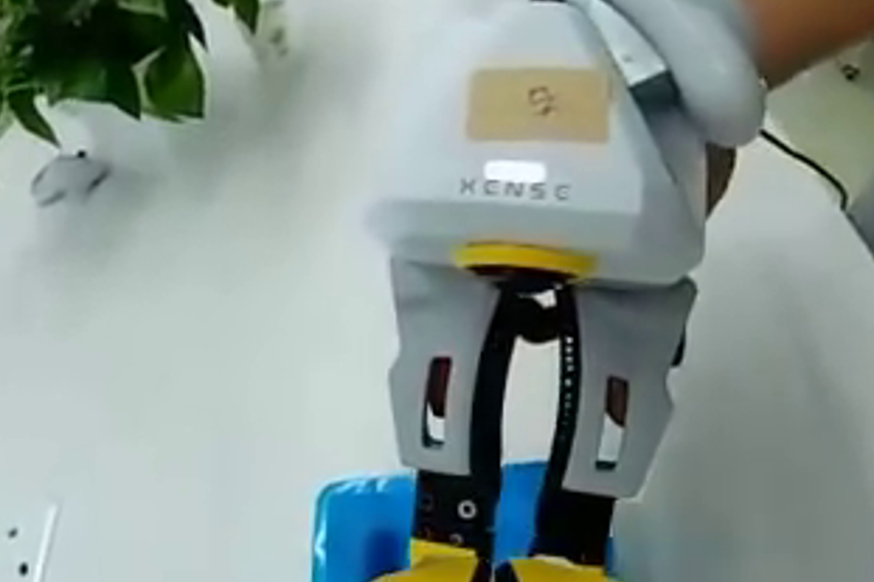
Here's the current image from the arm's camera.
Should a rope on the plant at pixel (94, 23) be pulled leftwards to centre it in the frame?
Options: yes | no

no

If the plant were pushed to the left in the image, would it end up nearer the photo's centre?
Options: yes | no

no

